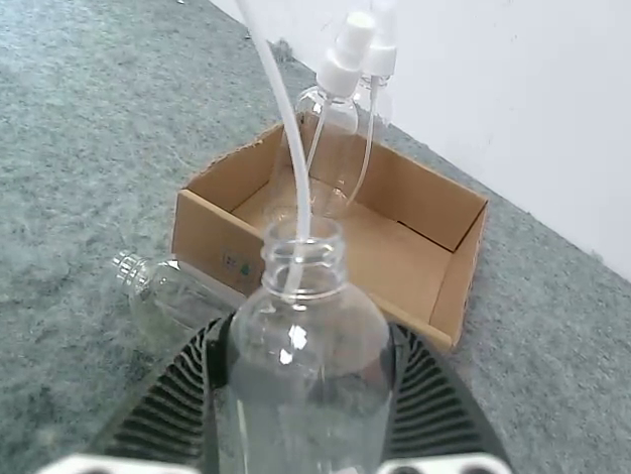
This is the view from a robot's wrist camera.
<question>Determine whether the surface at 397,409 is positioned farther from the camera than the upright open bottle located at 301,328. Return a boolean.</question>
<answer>False</answer>
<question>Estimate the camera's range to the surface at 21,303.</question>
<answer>8.8 inches.</answer>
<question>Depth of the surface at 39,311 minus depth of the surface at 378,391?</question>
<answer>4.1 inches.</answer>
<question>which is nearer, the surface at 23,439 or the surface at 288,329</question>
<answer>The surface at 288,329.</answer>
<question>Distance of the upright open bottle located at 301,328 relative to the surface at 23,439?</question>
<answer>5.7 inches.</answer>
